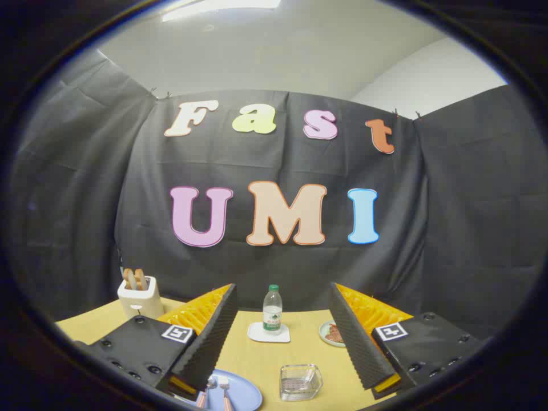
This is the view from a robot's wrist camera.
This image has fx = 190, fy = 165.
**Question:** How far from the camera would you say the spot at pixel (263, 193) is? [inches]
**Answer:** From the lens, the spot at pixel (263, 193) is about 32.1 in away.

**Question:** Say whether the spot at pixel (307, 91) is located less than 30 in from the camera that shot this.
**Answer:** no

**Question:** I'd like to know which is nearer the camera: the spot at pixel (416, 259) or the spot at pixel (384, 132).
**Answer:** Comparing the spot at pixel (416, 259) with the spot at pixel (384, 132), the nearer to the camera is the spot at pixel (416, 259).

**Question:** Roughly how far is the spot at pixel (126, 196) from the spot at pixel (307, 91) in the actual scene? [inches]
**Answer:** The spot at pixel (126, 196) and the spot at pixel (307, 91) sit about 74.0 in from each other.

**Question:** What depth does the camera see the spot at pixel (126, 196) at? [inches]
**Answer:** The spot at pixel (126, 196) appears at a camera distance of 30.6 in.

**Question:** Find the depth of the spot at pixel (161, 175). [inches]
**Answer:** From the viewpoint of this photo, the spot at pixel (161, 175) is 31.8 in away.

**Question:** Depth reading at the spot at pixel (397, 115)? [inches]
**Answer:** From the lens, the spot at pixel (397, 115) is about 35.8 in away.

